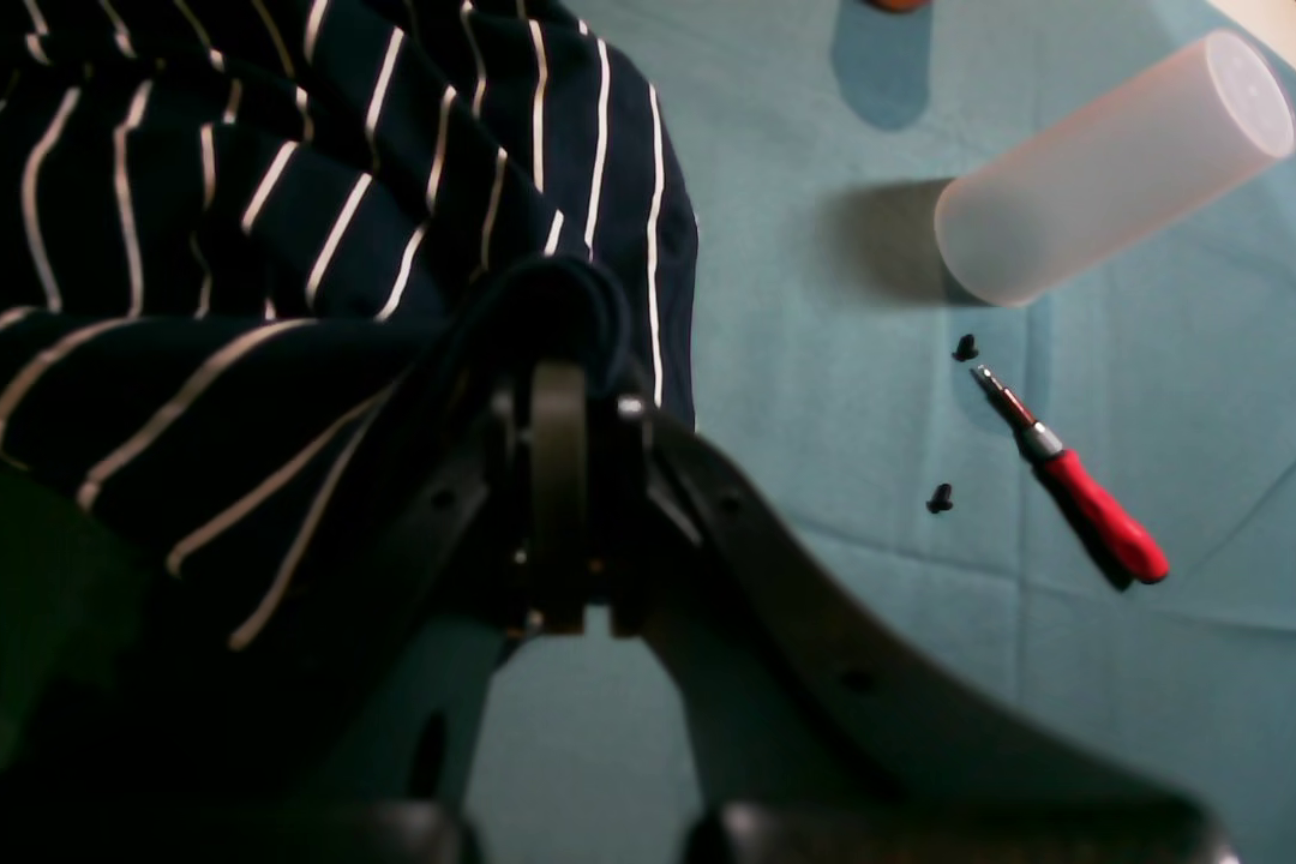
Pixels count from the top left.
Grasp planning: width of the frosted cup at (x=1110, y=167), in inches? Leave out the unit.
2.7
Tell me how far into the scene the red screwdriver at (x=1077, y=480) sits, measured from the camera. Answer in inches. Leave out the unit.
14.1
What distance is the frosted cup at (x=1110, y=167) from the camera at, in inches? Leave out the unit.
11.6
